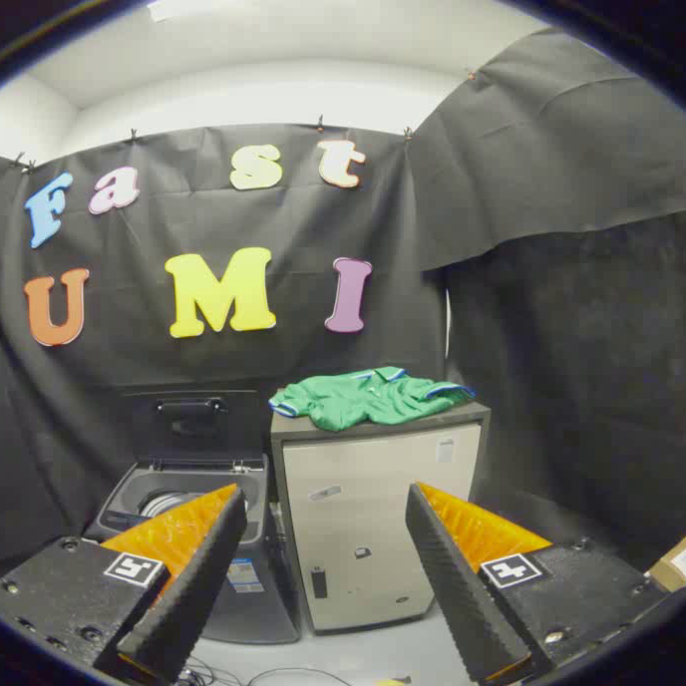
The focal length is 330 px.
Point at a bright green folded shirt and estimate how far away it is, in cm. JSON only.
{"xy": [366, 397], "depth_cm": 61.6}
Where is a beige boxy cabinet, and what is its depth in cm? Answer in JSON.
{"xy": [373, 519], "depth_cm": 60.2}
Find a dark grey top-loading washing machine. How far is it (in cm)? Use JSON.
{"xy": [180, 493], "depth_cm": 76.4}
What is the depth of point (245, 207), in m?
0.99
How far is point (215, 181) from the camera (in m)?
0.94
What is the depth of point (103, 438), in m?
1.00
